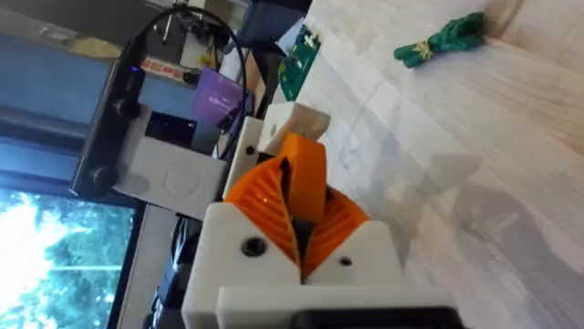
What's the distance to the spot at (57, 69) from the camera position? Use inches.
Approx. 97.9 inches.
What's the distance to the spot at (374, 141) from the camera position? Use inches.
Approx. 17.2 inches.
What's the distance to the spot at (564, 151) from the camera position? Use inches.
Approx. 9.0 inches.
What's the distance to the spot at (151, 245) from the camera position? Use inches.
Approx. 135.2 inches.
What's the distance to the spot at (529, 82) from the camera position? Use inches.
Approx. 10.4 inches.
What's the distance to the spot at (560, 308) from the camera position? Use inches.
Approx. 8.3 inches.
